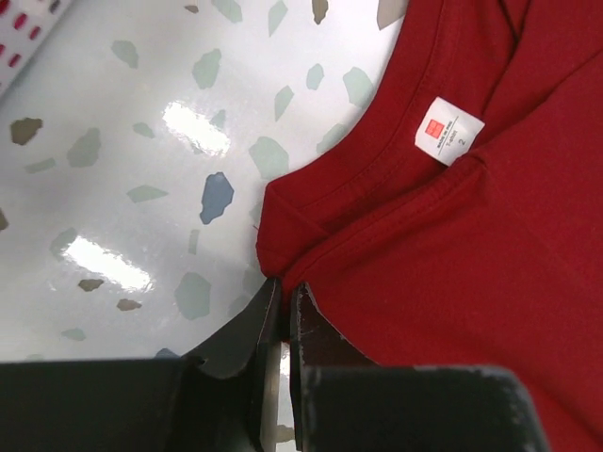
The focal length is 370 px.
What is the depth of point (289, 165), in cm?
15.7
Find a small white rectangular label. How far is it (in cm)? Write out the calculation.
Position in the image: (447, 132)
Edges: (424, 118), (470, 147)
Size in pixels = √((470 - 424)² + (147 - 118)²) = 54 px
Actual size ≈ 2.5 cm
Depth = focal length · actual size / size in pixels = 370 · 2.5 / 54 = 17.1 cm
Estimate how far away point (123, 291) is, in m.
0.147
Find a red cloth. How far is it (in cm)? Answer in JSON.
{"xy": [467, 263], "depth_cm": 16.7}
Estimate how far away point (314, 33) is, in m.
0.155
